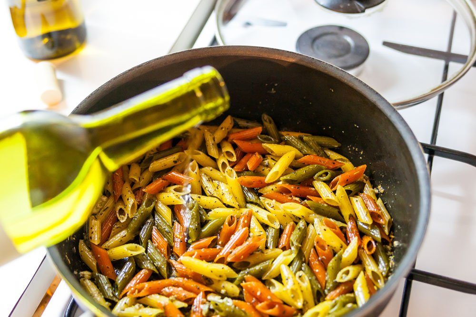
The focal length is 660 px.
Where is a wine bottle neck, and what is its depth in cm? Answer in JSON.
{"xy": [155, 116], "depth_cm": 36.0}
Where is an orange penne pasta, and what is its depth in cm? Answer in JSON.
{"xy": [167, 283], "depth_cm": 45.0}
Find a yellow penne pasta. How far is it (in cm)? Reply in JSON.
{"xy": [209, 268], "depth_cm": 44.6}
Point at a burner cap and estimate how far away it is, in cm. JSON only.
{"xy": [334, 46], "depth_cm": 59.2}
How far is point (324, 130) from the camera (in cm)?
54.0
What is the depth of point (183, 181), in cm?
50.8
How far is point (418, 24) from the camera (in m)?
0.644
